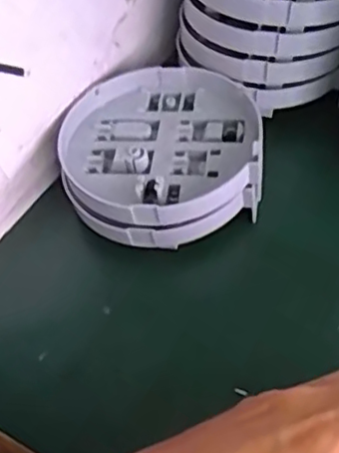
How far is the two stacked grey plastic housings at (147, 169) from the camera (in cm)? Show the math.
Edges: (57, 157), (263, 157)
True span ≈ 11.0 cm
Span in the image = 263 − 57 = 206 px
Focal length ≈ 650 px
Depth = focal length × true span ÷ span in the image = 650 × 11.0 ÷ 206 = 34.7 cm
